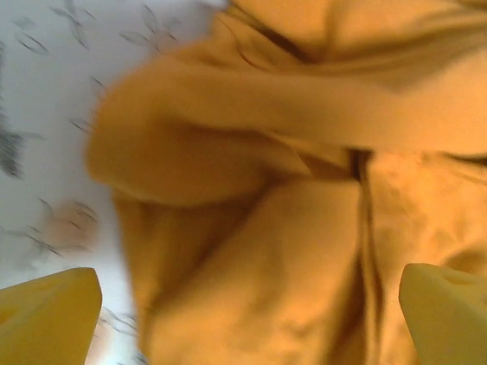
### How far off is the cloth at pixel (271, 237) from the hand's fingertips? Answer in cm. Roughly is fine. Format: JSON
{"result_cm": 3}

